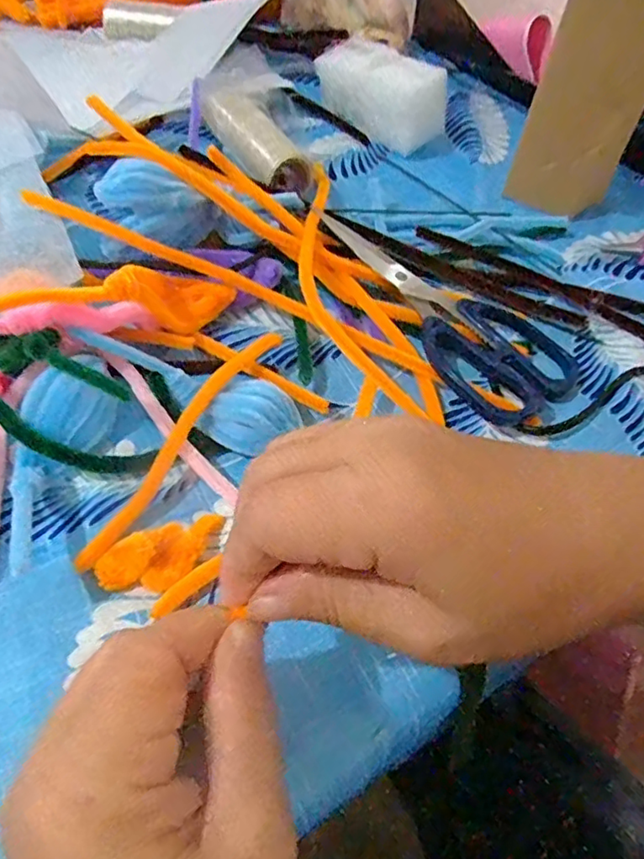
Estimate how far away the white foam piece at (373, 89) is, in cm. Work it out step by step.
Opposite edges: (315, 67), (445, 120)
Real size ~ 11.2 cm
Apparent size = sqrt((445 - 315)**2 + (120 - 67)**2) = 140 px
Focal length ~ 580 px
Distance from the camera = focal length * real size / apparent size = 580 * 11.2 / 140 = 46.4 cm
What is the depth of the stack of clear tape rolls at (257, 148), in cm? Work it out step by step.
Opposite edges: (212, 86), (300, 196)
Real size ~ 10.3 cm
Apparent size = sqrt((300 - 212)**2 + (196 - 86)**2) = 141 px
Distance from the camera = focal length * real size / apparent size = 580 * 10.3 / 141 = 42.4 cm
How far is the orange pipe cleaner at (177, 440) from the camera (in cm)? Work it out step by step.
Opposite edges: (264, 335), (76, 569)
Real size ~ 13.6 cm
Apparent size = sqrt((264 - 76)**2 + (569 - 335)**2) = 300 px
Distance from the camera = focal length * real size / apparent size = 580 * 13.6 / 300 = 26.3 cm
